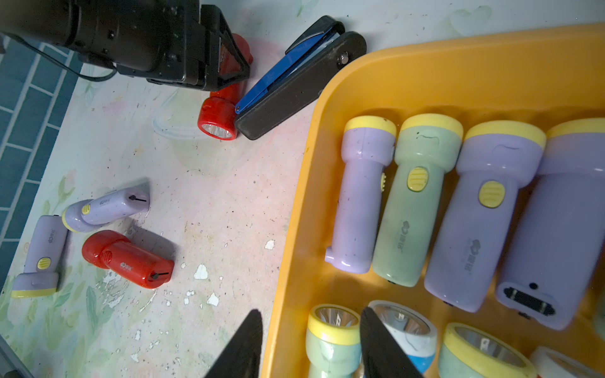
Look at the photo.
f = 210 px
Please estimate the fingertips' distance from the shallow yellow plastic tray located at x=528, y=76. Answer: roughly 19.5 cm
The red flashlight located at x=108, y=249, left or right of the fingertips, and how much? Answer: 26.0 cm to the left
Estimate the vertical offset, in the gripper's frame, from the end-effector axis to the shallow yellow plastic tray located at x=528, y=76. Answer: 9.1 cm up
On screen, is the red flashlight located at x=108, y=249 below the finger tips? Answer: no
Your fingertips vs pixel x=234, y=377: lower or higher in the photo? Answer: higher
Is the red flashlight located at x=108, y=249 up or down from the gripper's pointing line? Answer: down
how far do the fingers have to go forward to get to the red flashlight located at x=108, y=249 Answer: roughly 15.4 cm
